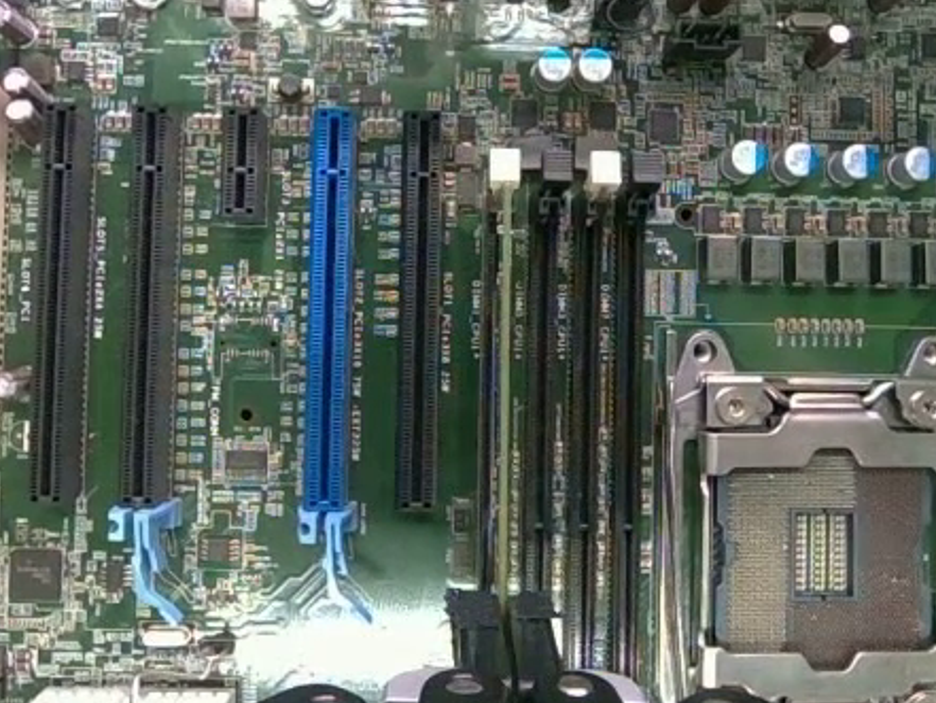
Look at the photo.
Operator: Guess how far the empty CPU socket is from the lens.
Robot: 19.5 centimetres.
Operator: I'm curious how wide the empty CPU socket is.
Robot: 4.6 centimetres.
